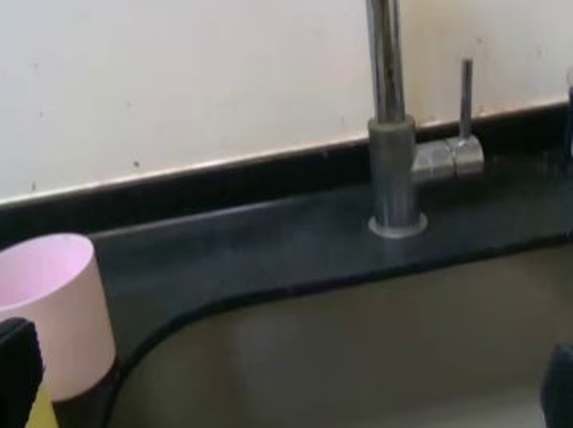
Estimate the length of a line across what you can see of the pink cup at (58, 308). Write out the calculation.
Actual size: about 10.1 cm
Edge pixels: (1, 251), (111, 361)
Apparent size = sqrt((111 - 1)^2 + (361 - 251)^2) = 156 px
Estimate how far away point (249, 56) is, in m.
0.490
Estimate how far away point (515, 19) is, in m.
0.506
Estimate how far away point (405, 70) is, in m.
0.513
